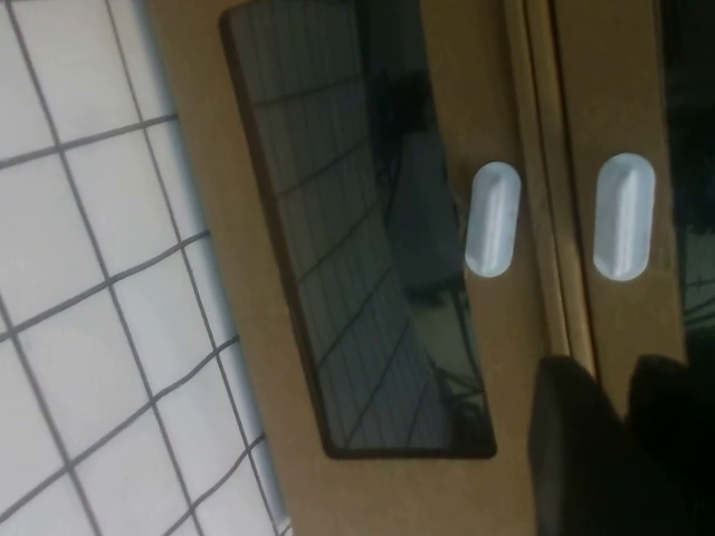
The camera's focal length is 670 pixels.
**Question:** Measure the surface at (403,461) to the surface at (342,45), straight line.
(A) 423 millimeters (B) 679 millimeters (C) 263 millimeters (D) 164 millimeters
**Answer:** (D) 164 millimeters

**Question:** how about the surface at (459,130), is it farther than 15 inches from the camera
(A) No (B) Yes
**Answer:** (A) No

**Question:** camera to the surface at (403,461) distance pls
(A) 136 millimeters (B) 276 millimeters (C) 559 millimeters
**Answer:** (B) 276 millimeters

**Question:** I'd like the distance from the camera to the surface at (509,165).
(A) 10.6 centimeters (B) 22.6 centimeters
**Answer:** (B) 22.6 centimeters

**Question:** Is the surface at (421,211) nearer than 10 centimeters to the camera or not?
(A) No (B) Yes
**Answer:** (A) No

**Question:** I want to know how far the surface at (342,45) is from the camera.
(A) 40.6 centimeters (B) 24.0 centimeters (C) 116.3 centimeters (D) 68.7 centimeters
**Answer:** (B) 24.0 centimeters

